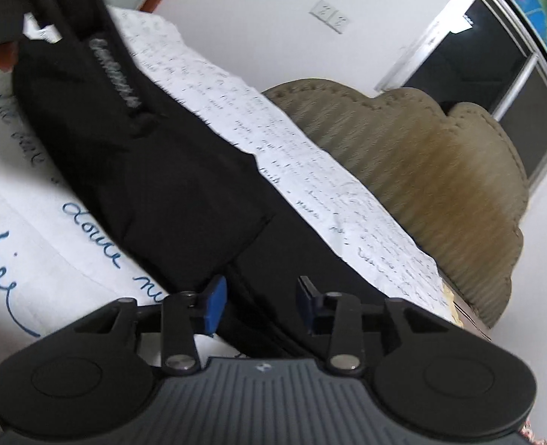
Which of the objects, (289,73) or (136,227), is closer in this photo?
(136,227)

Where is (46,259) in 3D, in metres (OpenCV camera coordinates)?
(-0.101, 0.018, 0.095)

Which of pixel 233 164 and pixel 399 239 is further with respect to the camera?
pixel 399 239

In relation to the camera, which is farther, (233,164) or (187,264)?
(233,164)

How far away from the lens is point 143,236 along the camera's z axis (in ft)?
0.446

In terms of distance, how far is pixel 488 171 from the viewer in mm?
1093

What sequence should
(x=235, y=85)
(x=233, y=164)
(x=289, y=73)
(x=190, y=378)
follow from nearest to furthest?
1. (x=190, y=378)
2. (x=233, y=164)
3. (x=235, y=85)
4. (x=289, y=73)

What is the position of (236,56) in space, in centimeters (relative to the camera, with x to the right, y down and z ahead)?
(-16.2, -73.8, 108.8)

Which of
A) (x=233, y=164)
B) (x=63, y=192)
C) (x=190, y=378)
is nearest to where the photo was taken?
(x=190, y=378)

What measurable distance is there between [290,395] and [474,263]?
172.6cm

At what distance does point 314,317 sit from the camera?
98 mm

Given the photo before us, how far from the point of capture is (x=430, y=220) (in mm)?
1245

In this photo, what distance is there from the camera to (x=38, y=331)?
0.071 meters

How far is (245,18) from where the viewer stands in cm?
100.9

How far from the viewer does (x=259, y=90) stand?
3.733ft

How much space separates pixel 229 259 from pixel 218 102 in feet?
1.379

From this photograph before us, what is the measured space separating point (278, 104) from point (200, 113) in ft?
2.736

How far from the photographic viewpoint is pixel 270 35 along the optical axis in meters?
1.034

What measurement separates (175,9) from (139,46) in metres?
0.896

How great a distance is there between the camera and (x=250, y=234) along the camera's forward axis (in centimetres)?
19.6

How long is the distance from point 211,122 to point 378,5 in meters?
1.132

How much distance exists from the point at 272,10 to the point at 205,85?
80.6 centimetres

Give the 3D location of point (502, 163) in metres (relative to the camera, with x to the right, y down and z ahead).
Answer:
(1.187, -0.294, 1.064)
